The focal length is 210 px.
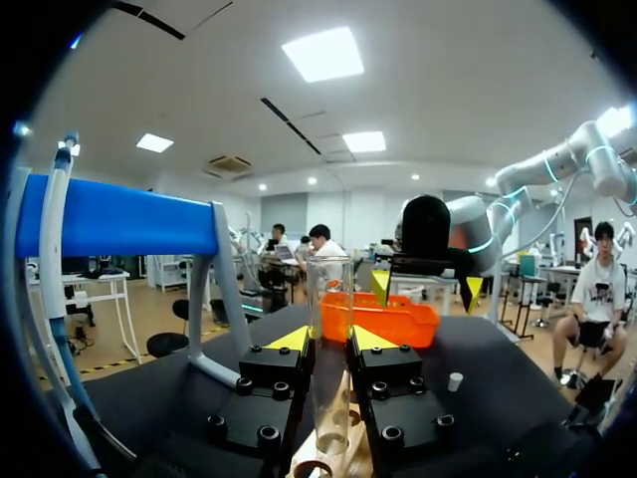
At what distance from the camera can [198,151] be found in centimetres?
292.9

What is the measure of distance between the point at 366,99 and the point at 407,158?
1867 mm

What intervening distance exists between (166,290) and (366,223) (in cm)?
486.0

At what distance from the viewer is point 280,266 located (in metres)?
2.41

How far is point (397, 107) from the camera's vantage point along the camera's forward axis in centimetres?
198.9

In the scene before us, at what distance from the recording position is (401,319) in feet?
1.32

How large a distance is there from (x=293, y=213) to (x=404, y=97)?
4437 millimetres

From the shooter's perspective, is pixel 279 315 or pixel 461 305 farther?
pixel 461 305

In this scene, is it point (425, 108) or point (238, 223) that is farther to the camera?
point (238, 223)

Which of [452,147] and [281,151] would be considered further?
[281,151]

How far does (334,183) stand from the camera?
497.3 cm

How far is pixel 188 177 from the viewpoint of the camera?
12.875ft

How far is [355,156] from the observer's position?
3.60m

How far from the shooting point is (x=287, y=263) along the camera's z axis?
2.46 meters

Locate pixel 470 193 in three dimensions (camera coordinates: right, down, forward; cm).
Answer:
(372.5, -146.8, 454.9)

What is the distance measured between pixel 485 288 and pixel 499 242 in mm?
4584

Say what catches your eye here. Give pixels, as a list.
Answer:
- clear test tube (328,300)

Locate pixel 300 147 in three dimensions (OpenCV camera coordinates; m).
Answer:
(-0.487, -1.707, 3.252)
